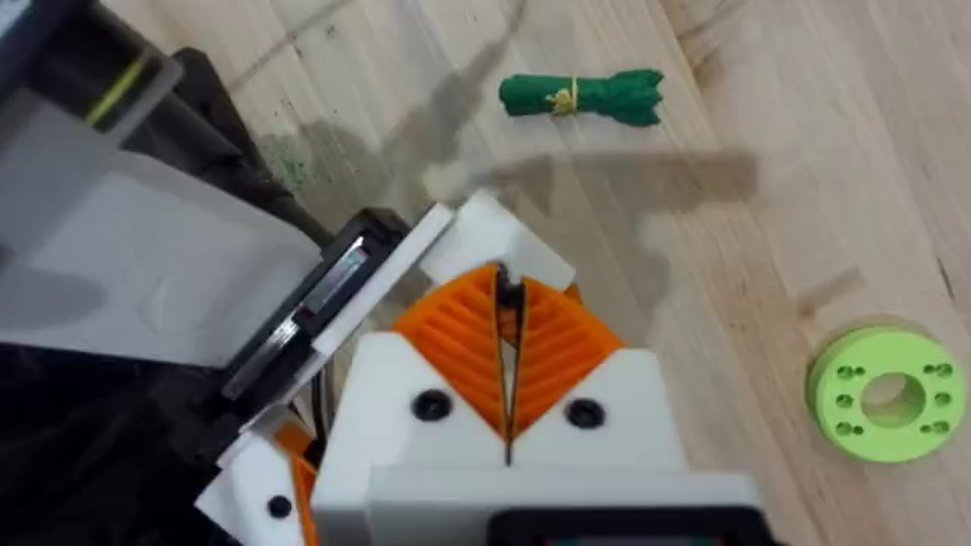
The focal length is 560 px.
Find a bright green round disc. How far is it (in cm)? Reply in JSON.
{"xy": [888, 393], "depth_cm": 36.8}
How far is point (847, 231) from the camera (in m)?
0.356
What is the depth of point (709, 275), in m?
0.371
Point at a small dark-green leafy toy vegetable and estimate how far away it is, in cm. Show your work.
Position in the image: (584, 94)
Opposite edges: (499, 97), (662, 97)
Apparent size = 662 − 499 = 163 px
Actual size ≈ 9.8 cm
Depth = focal length × actual size ÷ apparent size = 560 × 9.8 ÷ 163 = 33.7 cm
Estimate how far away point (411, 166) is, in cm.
38.5
